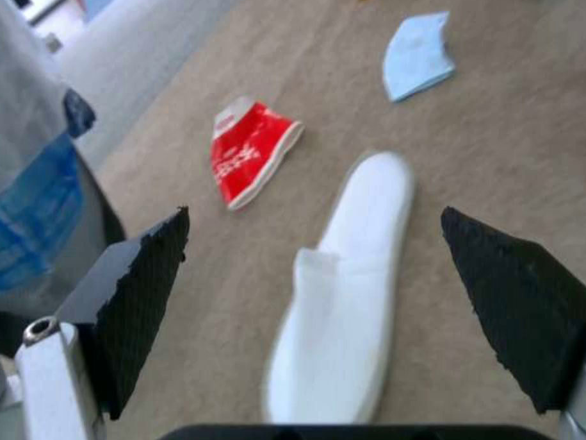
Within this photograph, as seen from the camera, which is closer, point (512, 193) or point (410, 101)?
point (512, 193)

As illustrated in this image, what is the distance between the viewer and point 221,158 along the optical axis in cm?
45.9

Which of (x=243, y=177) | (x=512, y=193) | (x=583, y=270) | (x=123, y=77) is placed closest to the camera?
(x=583, y=270)

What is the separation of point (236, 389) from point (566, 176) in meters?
0.346

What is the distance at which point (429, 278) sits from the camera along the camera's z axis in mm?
283

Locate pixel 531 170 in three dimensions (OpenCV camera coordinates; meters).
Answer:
(0.230, -0.036, 0.294)

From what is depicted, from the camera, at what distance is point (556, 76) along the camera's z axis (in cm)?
33.7

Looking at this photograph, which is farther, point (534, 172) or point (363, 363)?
point (534, 172)

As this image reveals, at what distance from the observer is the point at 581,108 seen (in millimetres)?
304

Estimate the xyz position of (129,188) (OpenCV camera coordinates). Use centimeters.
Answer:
(-35.6, -5.1, 66.2)

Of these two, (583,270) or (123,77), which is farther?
(123,77)

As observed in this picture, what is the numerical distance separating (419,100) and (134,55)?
4.307 ft

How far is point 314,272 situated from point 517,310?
0.225 metres

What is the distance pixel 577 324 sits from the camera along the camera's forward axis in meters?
0.069

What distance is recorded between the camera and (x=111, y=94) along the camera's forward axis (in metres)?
1.148

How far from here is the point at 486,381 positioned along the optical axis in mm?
226

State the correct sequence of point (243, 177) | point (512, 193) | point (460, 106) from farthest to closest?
point (243, 177), point (460, 106), point (512, 193)

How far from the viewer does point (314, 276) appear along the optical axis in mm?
303

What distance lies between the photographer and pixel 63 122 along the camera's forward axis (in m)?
0.280

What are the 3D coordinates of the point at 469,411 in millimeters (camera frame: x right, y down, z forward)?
(128, 105, 222)

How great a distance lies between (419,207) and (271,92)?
0.373m

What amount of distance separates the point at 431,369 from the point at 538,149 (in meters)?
0.202

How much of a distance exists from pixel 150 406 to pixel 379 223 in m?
0.296
